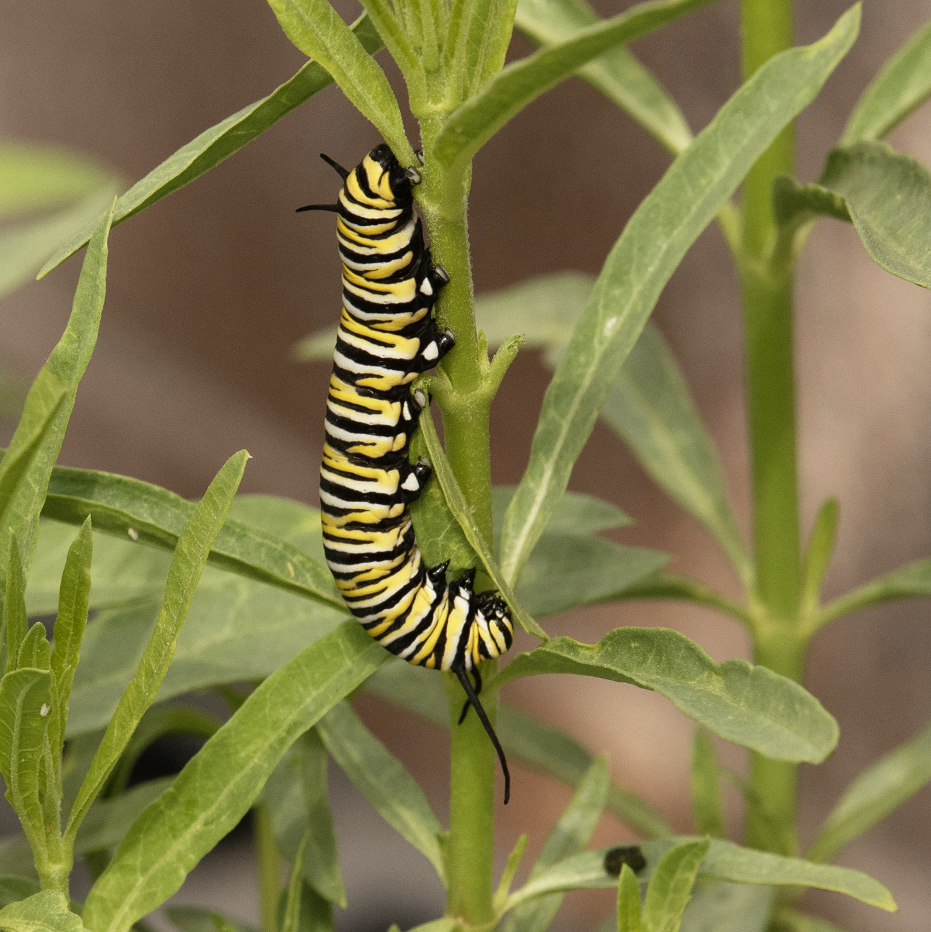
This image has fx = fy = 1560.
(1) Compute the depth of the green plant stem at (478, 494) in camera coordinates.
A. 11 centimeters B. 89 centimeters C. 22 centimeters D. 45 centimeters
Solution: A
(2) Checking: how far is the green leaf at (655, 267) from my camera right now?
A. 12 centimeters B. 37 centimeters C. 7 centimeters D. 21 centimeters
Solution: A
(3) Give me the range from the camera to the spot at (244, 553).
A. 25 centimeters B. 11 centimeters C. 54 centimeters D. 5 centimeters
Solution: B
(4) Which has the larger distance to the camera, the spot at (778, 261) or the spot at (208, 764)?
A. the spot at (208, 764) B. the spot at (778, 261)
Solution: B
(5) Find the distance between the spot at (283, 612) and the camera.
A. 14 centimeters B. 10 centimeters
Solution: A
